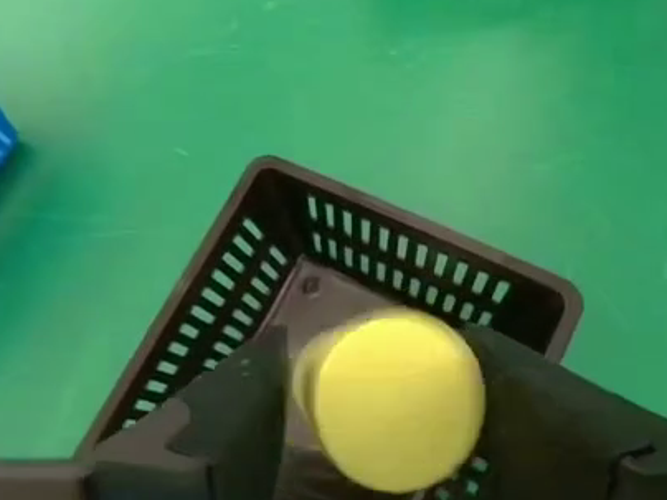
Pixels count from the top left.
Operator: camera to the black slotted-plastic bin located at column 453, row 292 distance pls
In inches, please. Number only. If it isn't there, say 'NOT_FOUND'.
Robot: 7.1
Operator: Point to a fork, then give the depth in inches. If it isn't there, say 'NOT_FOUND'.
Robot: NOT_FOUND
Operator: More than 20 in between the camera and the spot at column 141, row 80? True or false?
Robot: False
Operator: Distance of the spot at column 187, row 139 relative to the spot at column 581, row 137? In inches, please. Number only.
Robot: 6.7
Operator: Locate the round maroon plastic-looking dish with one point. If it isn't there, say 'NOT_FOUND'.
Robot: NOT_FOUND
Operator: which one closer to camera, the smooth yellow cylinder or the spot at column 398, row 75? If it isn't there, say 'NOT_FOUND'.
Robot: smooth yellow cylinder
